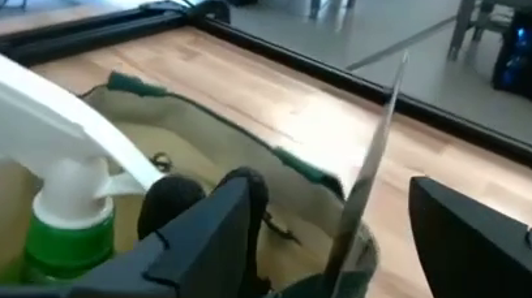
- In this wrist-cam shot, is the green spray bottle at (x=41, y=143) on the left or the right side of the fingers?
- Left.
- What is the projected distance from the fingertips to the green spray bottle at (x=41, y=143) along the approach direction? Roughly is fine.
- 0.04 m.
